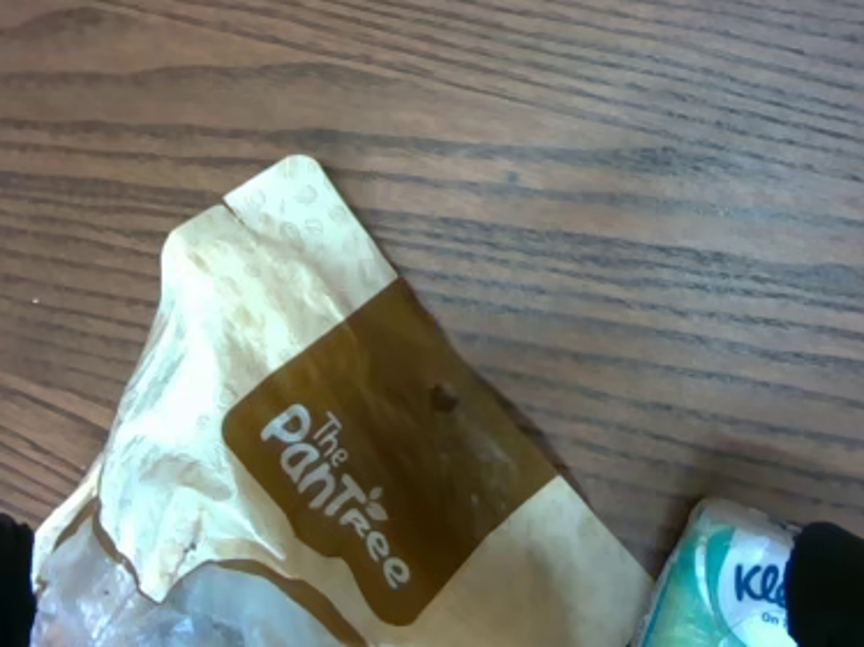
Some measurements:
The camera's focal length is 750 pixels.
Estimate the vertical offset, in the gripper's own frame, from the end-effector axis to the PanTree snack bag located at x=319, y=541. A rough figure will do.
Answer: down by 0.06 m
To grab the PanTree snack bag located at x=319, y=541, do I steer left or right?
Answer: left
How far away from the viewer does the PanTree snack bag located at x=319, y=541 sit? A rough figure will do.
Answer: 0.18 m
